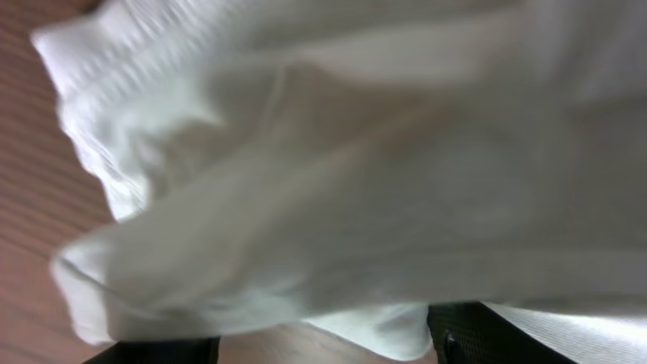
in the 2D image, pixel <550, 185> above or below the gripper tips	Above.
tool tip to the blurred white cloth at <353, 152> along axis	0.7 cm.
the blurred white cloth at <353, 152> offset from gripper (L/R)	Right 0.8 cm.
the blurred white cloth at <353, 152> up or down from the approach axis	Up.
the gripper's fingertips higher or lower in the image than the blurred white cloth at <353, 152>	Lower.
